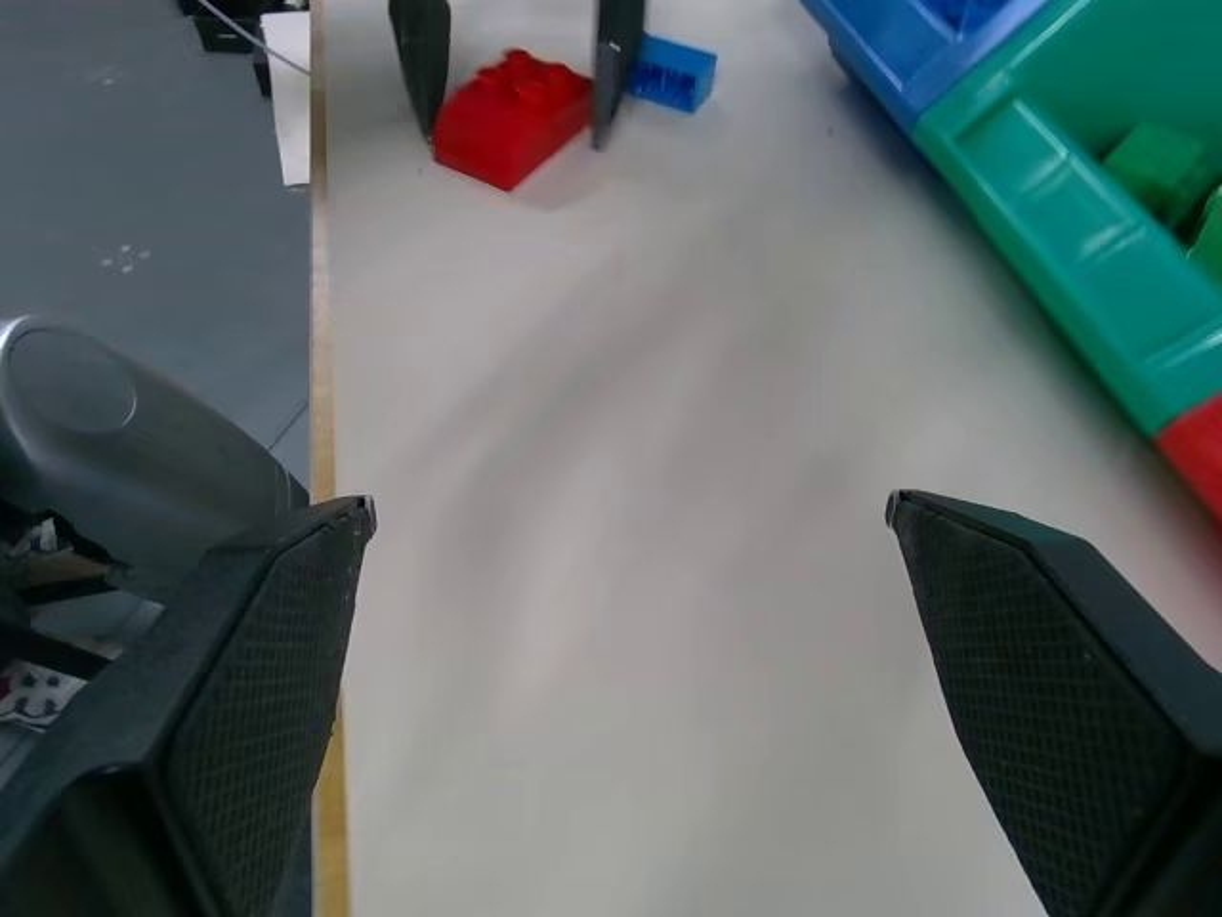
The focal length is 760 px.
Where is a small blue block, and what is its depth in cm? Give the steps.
Location: (663, 71)
Opposite edges: (664, 105), (682, 45)
Span in the image = √((682 − 664)² + (105 − 45)²) = 63 px
True span ≈ 2.1 cm
Distance from the camera = focal length × true span / span in the image = 760 × 2.1 / 63 = 25.3 cm
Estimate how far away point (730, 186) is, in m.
0.25
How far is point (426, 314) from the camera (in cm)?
21.0
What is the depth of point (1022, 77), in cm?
20.9
